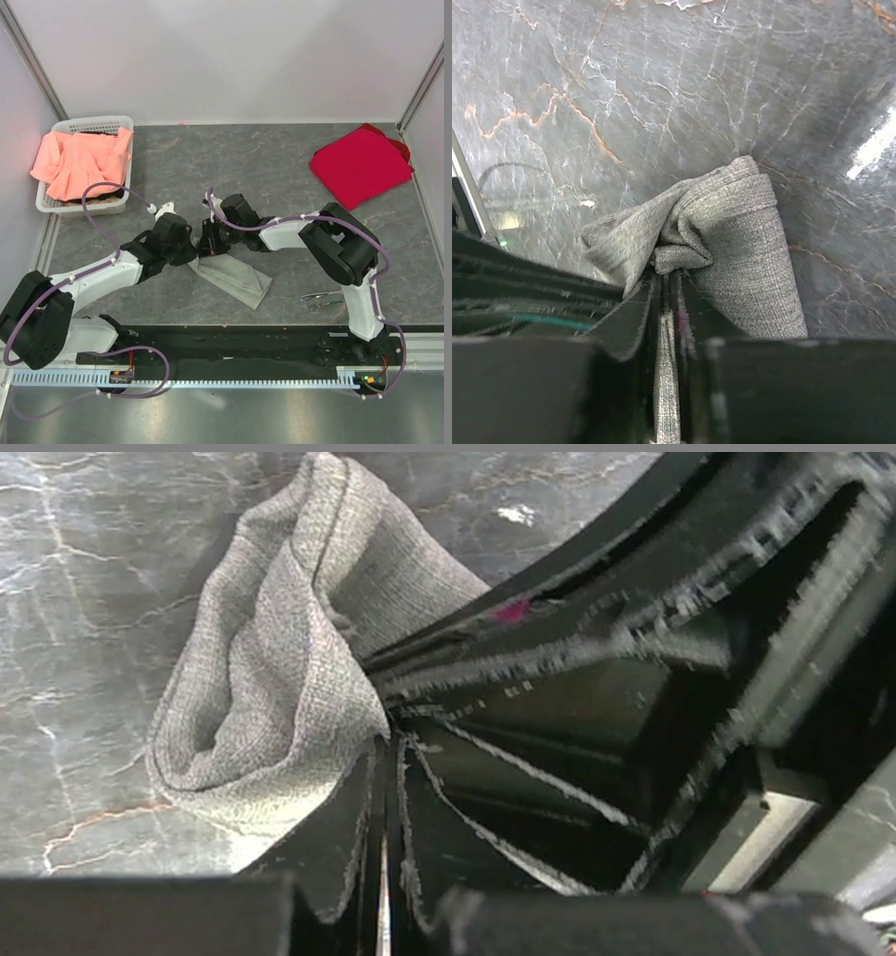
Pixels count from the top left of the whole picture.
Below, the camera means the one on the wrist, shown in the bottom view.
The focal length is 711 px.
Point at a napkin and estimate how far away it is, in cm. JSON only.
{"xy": [268, 683], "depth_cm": 15.4}
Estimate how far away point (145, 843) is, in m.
0.171
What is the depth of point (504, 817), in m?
0.148
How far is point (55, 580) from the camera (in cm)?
14.8
